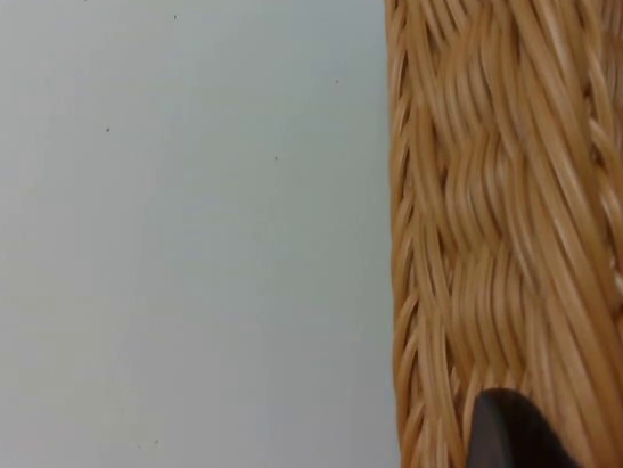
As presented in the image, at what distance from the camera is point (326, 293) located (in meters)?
0.265

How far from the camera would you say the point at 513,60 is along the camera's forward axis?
0.132m

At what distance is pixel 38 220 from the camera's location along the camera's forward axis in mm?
222

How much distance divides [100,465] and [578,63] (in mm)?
180

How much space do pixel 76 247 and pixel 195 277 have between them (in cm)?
4.1

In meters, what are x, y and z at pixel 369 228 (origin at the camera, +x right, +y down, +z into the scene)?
(0.023, -0.002, 0.279)

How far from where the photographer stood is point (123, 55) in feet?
0.810

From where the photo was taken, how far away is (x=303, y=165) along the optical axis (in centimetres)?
27.2

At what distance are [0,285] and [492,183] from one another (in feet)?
0.506

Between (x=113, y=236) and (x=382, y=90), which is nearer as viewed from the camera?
(x=113, y=236)

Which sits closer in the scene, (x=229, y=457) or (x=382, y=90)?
(x=229, y=457)

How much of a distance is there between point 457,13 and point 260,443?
0.163 metres

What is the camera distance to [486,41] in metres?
0.140

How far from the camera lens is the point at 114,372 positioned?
0.226 m

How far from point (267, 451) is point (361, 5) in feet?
0.621

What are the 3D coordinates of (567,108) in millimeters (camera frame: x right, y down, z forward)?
(43, -21, 120)

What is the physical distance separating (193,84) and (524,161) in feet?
0.531

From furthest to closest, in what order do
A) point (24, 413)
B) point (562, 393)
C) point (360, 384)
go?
point (360, 384), point (24, 413), point (562, 393)

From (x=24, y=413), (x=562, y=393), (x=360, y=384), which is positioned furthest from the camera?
(x=360, y=384)

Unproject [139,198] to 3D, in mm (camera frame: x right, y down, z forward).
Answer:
(-59, -12, 240)

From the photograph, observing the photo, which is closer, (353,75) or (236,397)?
(236,397)

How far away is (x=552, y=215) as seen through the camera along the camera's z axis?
0.117 meters

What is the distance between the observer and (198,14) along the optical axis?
0.265m
